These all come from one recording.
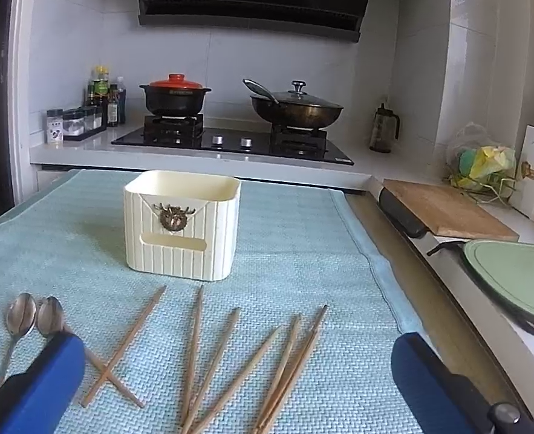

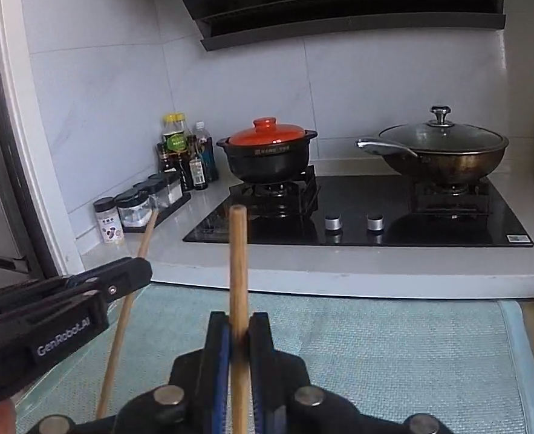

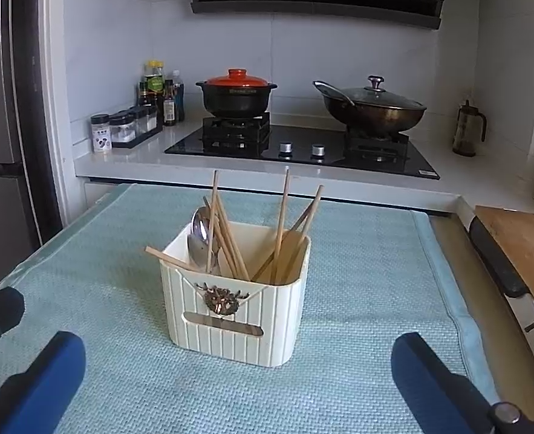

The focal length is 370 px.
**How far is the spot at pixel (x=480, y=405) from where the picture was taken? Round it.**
7 centimeters

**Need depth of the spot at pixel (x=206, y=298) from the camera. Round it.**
40 centimeters

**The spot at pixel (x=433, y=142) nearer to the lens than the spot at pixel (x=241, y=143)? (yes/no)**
no

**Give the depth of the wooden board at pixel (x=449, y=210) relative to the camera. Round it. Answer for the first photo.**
74 centimeters

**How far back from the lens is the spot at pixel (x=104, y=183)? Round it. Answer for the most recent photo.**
99 centimeters

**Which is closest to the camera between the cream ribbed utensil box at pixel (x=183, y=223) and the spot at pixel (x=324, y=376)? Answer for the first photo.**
the spot at pixel (x=324, y=376)

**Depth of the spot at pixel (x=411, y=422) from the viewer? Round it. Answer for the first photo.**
32 centimeters

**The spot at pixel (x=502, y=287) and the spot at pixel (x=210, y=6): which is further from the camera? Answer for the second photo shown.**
the spot at pixel (x=210, y=6)

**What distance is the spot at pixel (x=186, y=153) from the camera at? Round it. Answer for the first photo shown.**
104 centimeters

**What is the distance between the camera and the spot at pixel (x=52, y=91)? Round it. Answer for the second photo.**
73 centimeters

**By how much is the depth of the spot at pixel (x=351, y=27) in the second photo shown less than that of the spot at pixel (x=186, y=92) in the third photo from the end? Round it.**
28 centimeters

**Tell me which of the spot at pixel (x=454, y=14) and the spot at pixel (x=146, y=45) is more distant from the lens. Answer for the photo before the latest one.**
the spot at pixel (x=146, y=45)

